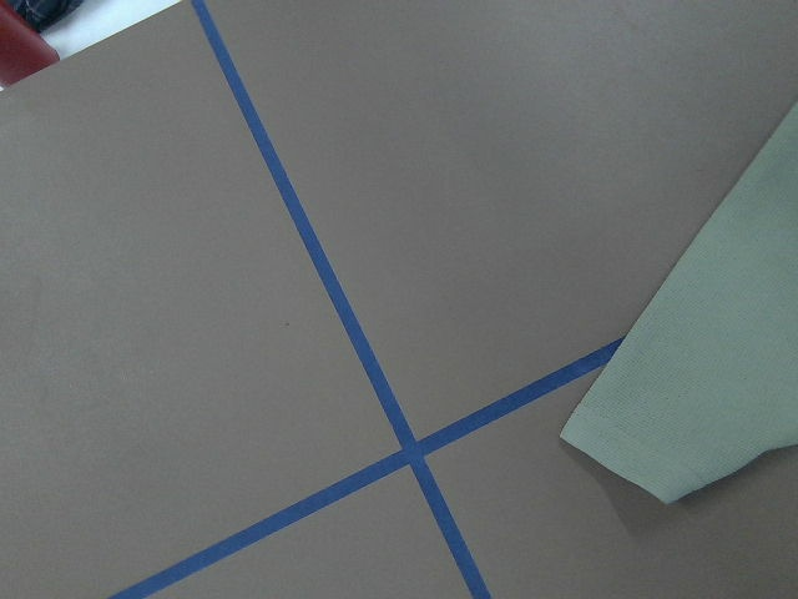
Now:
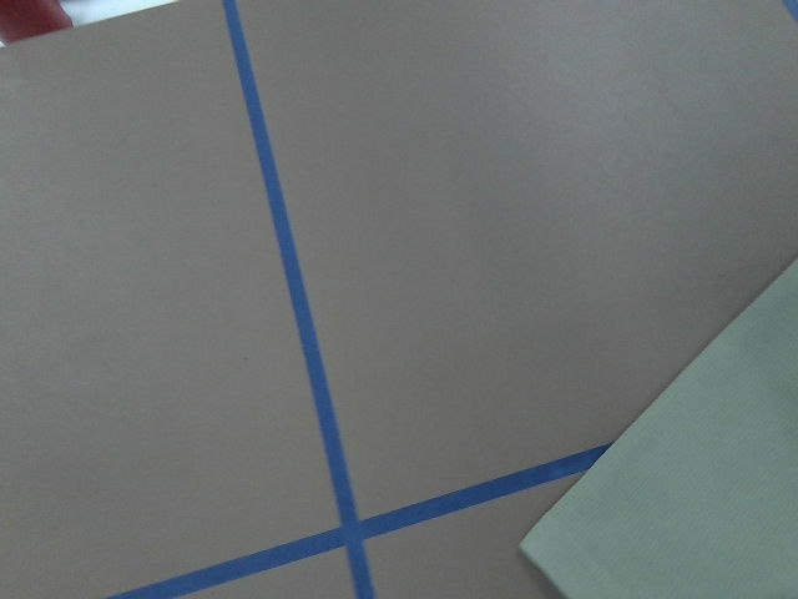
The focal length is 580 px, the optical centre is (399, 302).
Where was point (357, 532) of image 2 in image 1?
[417, 451]
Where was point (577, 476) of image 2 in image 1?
[600, 369]
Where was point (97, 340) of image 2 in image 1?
[156, 333]
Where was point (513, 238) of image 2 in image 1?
[505, 173]
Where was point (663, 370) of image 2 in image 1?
[661, 262]
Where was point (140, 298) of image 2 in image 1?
[185, 291]
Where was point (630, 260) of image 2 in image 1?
[614, 171]
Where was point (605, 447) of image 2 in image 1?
[620, 340]
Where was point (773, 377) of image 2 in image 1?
[760, 250]
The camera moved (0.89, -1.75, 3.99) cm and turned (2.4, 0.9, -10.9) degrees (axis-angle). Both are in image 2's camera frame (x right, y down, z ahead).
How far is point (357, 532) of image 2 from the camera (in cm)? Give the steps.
Same point in image 1: (417, 451)
Lens distortion: small
With the camera's turn undone = (417, 451) rotated by (-2.4, -0.9, 10.9) degrees = (377, 477)
Shift in y = 477 - 532 = -55 px
Pixels from centre = 477 - 302 = 175 px
Depth = (focal length * move down - pixels from centre * move ahead) / shift = (580 * (-1.75) - 175 * 3.99) / (-55) = (-1015 - 698.25) / (-55) = -1713.25 / (-55) = 31.1 cm
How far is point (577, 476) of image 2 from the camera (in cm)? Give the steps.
Same point in image 1: (600, 369)
Lens distortion: small
With the camera's turn undone = (600, 369) rotated by (-2.4, -0.9, 10.9) degrees = (573, 429)
Shift in y = 429 - 476 = -47 px
Pixels from centre = 429 - 302 = 127 px
Depth = (focal length * move down - pixels from centre * move ahead) / shift = (580 * (-1.75) - 127 * 3.99) / (-47) = (-1015 - 506.73) / (-47) = -1521.73 / (-47) = 32.4 cm
